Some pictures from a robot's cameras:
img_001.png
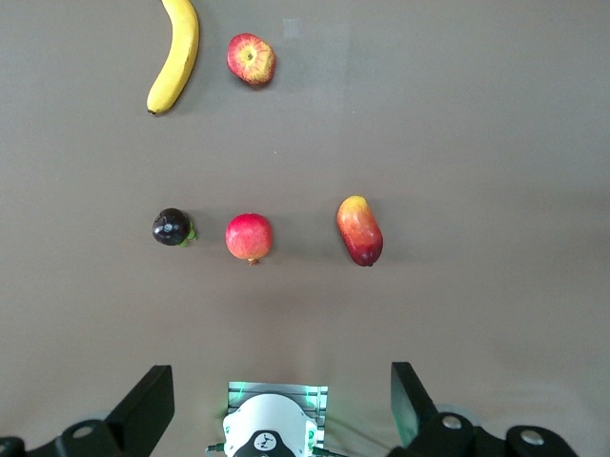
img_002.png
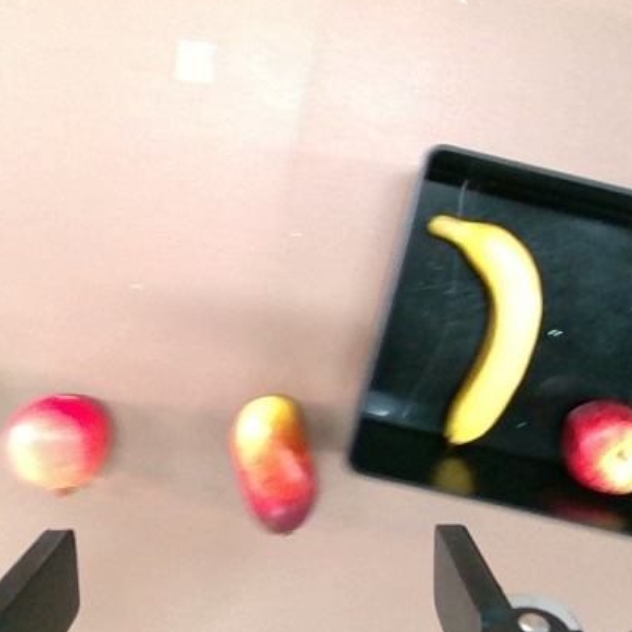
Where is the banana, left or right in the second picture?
Right.
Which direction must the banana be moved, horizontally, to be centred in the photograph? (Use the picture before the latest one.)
Right.
